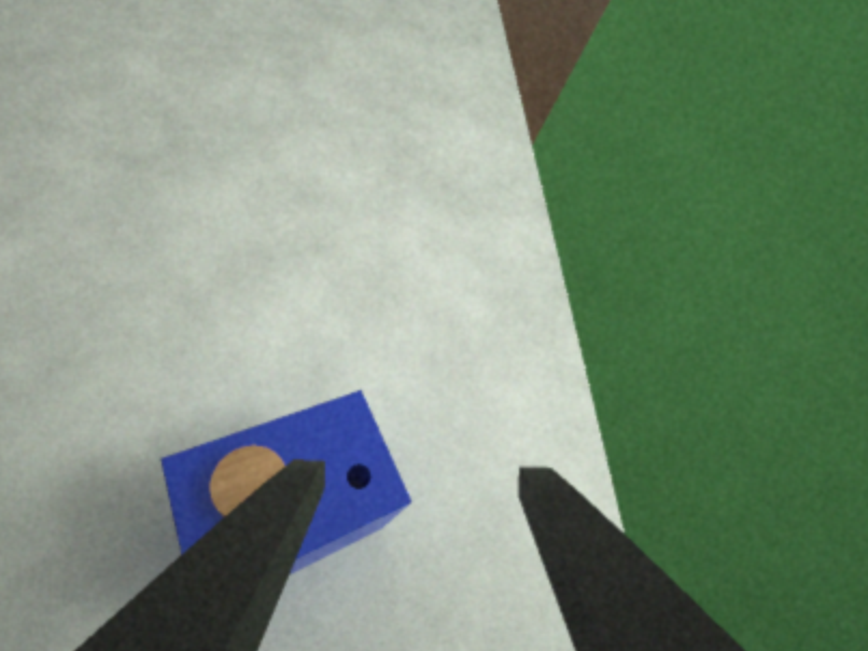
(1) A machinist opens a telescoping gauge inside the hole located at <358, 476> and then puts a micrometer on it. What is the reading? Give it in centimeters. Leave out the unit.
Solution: 0.9
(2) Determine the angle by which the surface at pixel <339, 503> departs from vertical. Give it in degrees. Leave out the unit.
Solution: 90
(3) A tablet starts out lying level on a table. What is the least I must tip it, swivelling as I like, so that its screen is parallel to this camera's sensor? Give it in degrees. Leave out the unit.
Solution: 38
